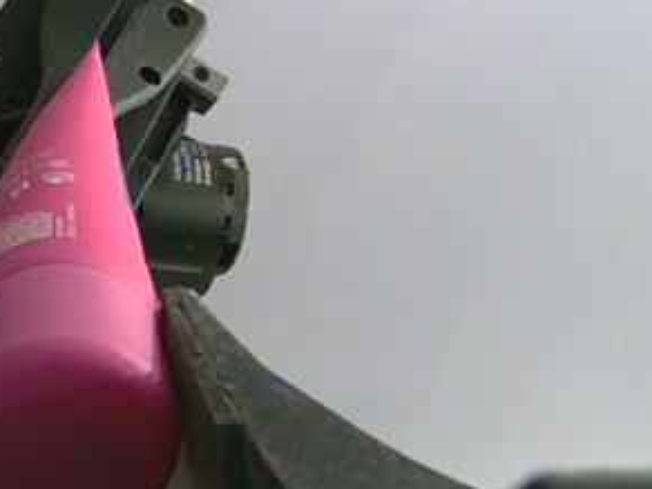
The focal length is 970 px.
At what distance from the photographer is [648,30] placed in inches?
34.71

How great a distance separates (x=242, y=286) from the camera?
850 mm

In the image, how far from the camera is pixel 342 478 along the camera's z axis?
7.8cm

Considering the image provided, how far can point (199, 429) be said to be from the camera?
0.329ft

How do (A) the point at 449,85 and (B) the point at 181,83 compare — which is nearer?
(B) the point at 181,83

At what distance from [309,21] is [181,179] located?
0.444m

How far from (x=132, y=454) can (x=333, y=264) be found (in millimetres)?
754

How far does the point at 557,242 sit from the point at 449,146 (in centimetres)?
13.3

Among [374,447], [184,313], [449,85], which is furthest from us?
[449,85]

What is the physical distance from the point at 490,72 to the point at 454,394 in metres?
0.289

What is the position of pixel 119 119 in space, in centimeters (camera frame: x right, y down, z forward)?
(-6.4, -3.9, 29.8)

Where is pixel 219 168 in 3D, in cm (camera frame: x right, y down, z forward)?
(-4.4, -3.1, 40.1)

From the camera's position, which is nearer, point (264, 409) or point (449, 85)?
point (264, 409)

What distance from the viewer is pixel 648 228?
935mm

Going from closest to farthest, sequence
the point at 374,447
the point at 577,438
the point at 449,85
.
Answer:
the point at 374,447 < the point at 449,85 < the point at 577,438

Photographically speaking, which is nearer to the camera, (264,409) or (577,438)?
(264,409)

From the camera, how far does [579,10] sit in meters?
0.861

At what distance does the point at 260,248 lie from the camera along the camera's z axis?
0.841m

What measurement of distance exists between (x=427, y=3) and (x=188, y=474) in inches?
29.74

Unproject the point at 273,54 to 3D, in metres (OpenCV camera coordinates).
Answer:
(-0.044, -0.156, 0.800)

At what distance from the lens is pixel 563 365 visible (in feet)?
3.129

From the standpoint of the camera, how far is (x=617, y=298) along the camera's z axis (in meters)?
0.947

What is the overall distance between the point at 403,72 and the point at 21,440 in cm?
75.3
